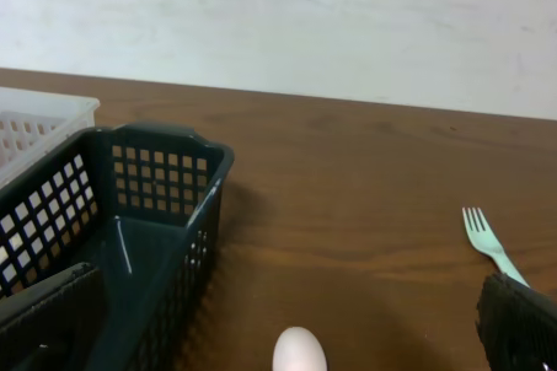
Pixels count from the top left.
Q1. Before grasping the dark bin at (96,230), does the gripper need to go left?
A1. yes

